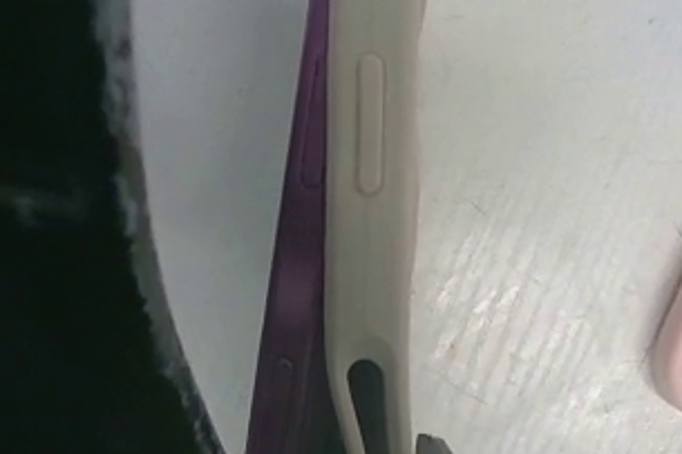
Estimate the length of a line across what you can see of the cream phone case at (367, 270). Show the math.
Real size ≈ 1.0 cm
Opposite edges: (327, 270), (410, 271)
Size in pixels = √((410 - 327)² + (271 - 270)²) = 83 px
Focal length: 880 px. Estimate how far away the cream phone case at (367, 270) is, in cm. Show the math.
Distance from the camera = focal length · real size / size in pixels = 880 · 1.0 / 83 = 10.6 cm
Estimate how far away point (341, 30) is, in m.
0.102
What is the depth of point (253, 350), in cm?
18.9
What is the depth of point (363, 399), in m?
0.111
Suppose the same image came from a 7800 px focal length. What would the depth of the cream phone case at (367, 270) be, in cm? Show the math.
Distance from the camera = focal length · real size / size in pixels = 7800 · 1.0 / 83 = 94.0 cm
